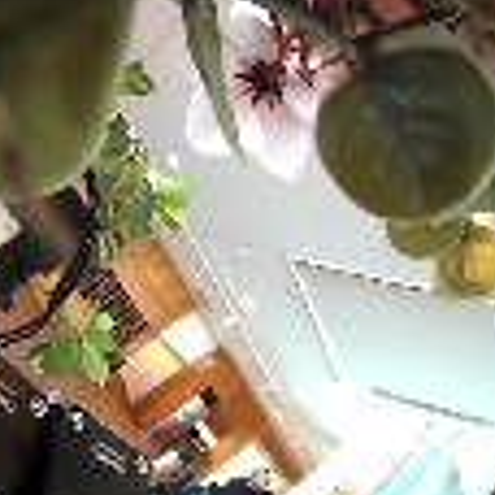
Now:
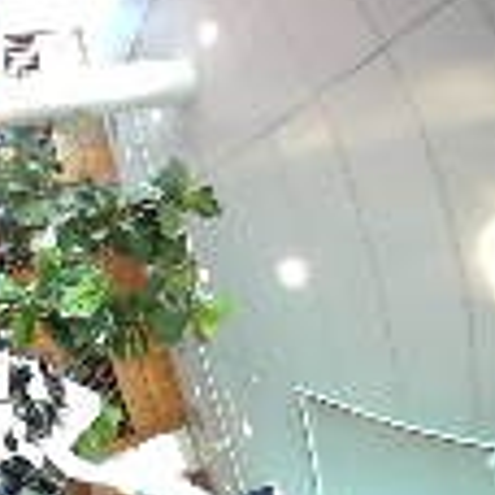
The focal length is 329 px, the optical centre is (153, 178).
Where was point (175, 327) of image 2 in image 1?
[142, 219]
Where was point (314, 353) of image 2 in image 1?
[294, 218]
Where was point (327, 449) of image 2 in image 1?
[329, 313]
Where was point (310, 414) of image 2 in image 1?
[305, 281]
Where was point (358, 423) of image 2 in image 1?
[351, 282]
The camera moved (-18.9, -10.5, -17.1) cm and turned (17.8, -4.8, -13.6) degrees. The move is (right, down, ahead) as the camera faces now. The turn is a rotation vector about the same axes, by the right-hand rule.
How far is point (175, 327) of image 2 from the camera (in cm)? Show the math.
Same point in image 1: (142, 219)
Lens distortion: too large to triangulate
Estimated depth ≈ 205.5 cm
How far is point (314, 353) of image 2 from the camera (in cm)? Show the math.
Same point in image 1: (294, 218)
Lens distortion: too large to triangulate
Estimated depth ≈ 243.0 cm
